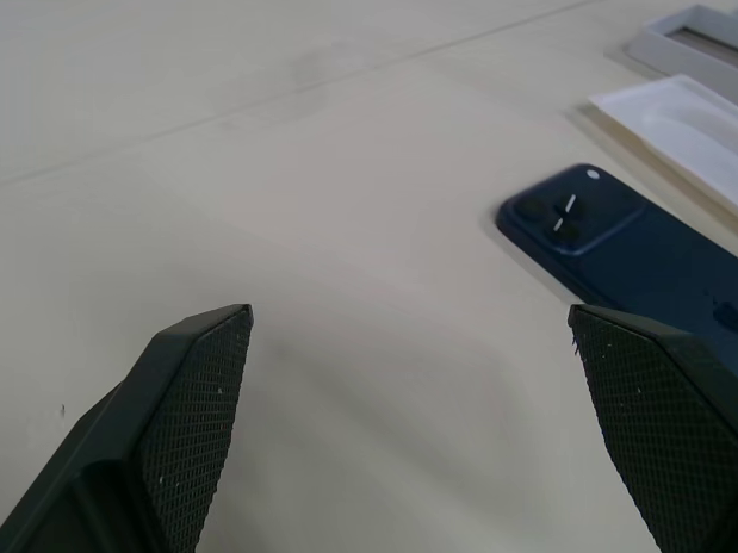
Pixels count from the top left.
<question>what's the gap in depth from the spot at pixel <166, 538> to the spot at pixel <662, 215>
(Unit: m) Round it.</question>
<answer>0.16 m.</answer>
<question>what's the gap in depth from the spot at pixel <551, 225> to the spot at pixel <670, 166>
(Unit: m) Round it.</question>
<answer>0.05 m.</answer>
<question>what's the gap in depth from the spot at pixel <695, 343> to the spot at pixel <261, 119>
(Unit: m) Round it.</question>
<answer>0.19 m.</answer>
